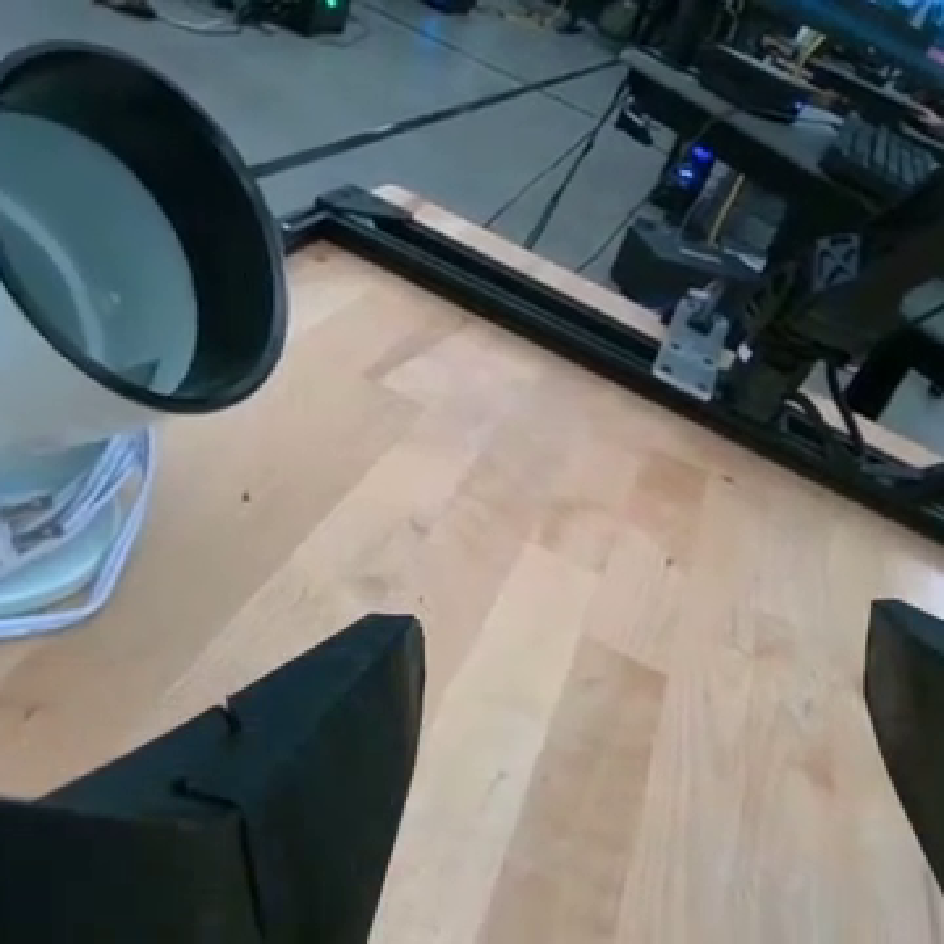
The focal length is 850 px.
* **the white lamp-like fixture seen at <6, 289> depth along approach from the jaw tips:** 0.111m.
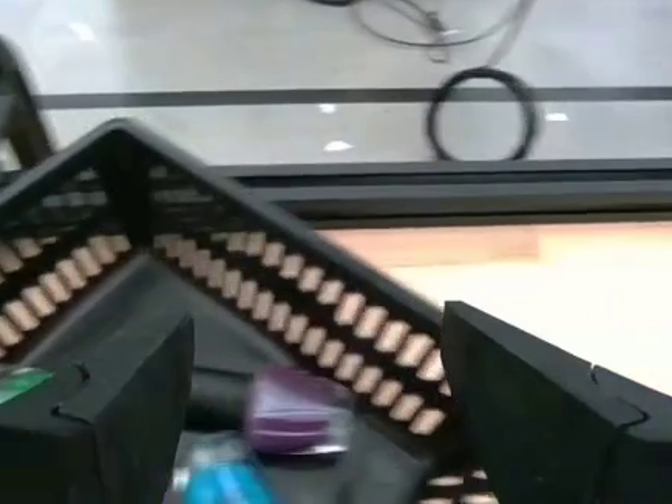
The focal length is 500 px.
* **the purple bottle depth along approach from the jaw tips:** 0.020m.
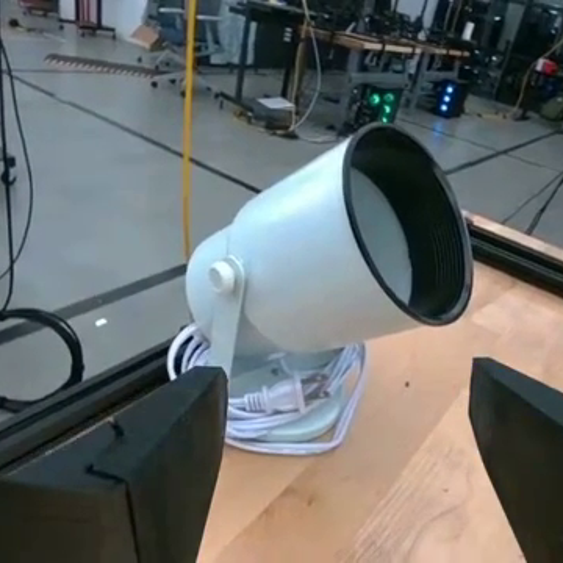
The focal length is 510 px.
* **the white lamp seen at <327, 282> depth along approach from the jaw tips:** 0.130m.
